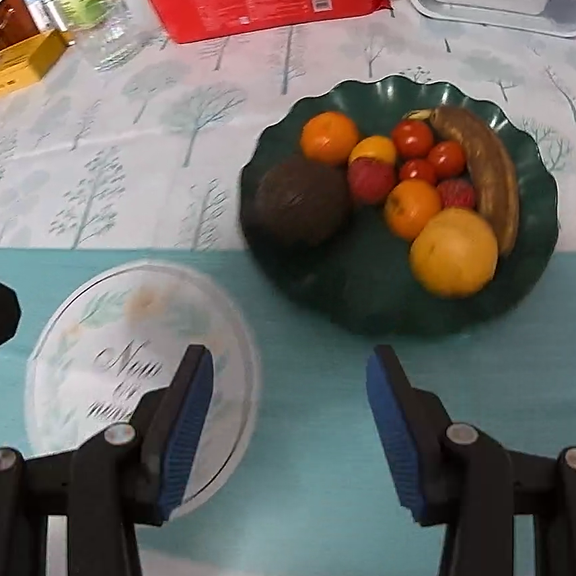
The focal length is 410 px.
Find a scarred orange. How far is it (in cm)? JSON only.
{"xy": [330, 135], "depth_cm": 30.8}
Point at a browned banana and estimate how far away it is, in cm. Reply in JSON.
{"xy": [490, 165], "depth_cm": 26.8}
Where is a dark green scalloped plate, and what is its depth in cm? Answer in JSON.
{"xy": [356, 278], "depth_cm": 27.8}
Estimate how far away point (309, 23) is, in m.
0.473
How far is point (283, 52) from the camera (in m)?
0.445
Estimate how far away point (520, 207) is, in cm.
26.3
